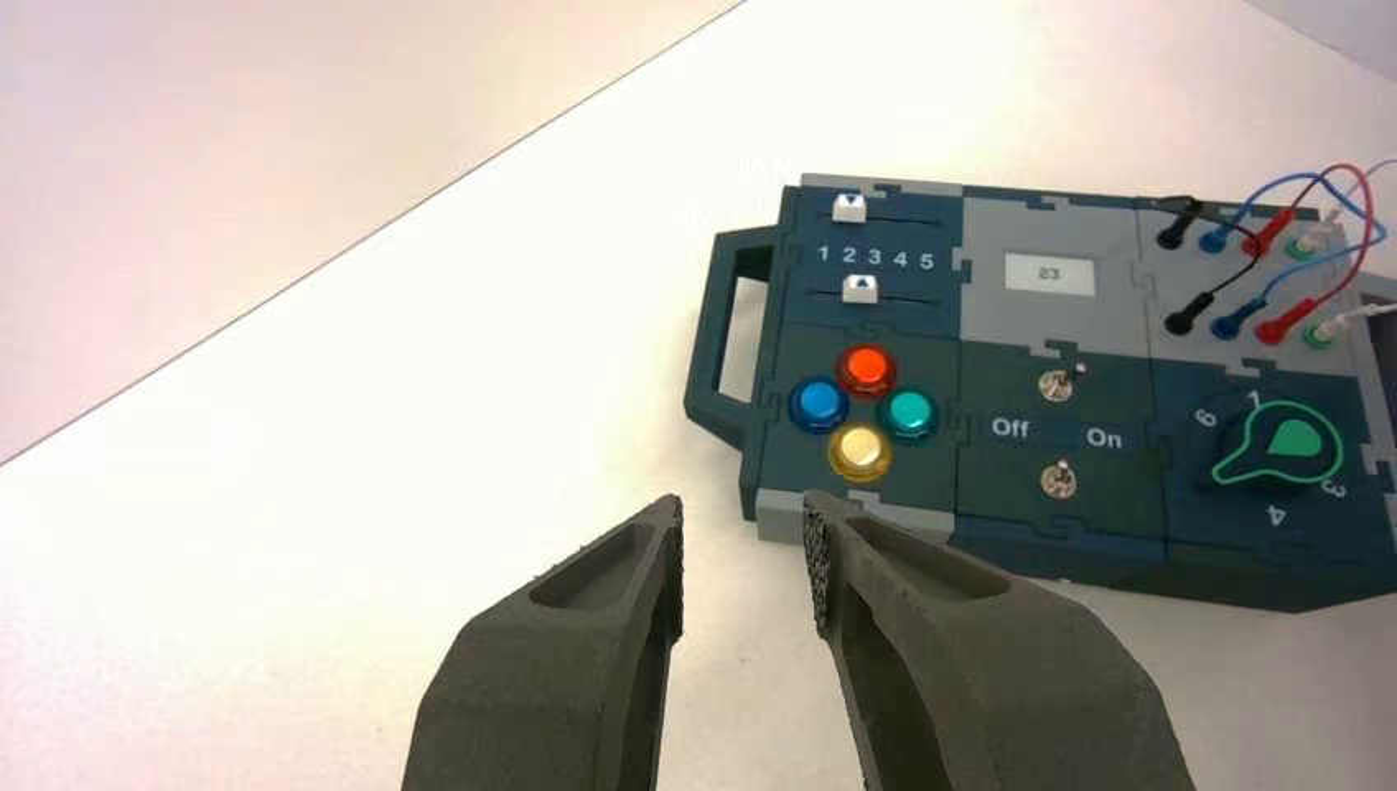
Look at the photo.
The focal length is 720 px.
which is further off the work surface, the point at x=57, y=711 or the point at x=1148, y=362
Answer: The point at x=1148, y=362.
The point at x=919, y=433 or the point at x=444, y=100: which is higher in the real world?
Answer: The point at x=919, y=433.
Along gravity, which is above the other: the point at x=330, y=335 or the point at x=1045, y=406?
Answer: The point at x=1045, y=406.
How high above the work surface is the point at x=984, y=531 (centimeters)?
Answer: 9 centimetres.
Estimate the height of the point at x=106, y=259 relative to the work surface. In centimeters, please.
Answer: 7 centimetres.
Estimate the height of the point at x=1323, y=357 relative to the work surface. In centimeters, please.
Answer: 9 centimetres.
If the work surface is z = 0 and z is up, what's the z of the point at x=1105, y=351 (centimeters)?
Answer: 9 centimetres.
